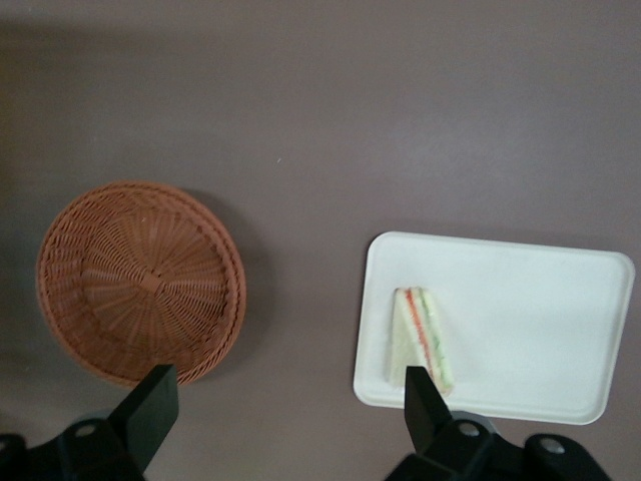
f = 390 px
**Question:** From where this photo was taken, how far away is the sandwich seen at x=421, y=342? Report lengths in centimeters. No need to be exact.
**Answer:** ~51 cm

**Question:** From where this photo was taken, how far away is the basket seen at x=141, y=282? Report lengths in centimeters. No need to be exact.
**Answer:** ~56 cm

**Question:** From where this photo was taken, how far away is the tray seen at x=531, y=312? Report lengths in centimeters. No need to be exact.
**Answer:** ~57 cm

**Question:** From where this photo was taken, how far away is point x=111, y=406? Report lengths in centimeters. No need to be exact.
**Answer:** ~61 cm

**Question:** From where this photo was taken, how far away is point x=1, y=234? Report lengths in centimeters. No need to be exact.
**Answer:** ~57 cm

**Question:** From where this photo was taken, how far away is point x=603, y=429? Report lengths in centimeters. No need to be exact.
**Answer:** ~59 cm

